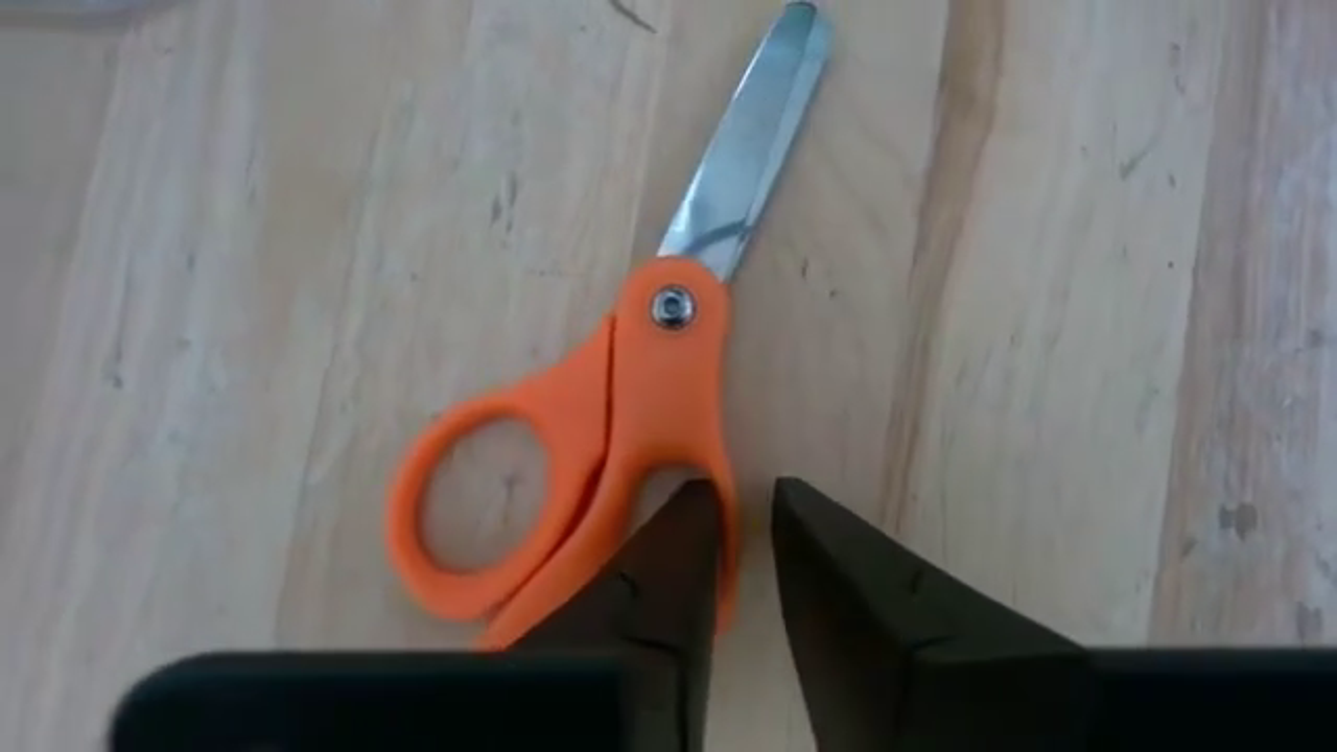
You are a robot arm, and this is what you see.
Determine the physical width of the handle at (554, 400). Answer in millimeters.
25 millimeters
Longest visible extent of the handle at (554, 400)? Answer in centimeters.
4.4 centimeters
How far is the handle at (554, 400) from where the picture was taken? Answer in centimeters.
10.3 centimeters
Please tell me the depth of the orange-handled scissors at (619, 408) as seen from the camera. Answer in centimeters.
10.2 centimeters
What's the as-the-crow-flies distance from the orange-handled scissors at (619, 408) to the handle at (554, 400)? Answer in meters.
0.010 meters
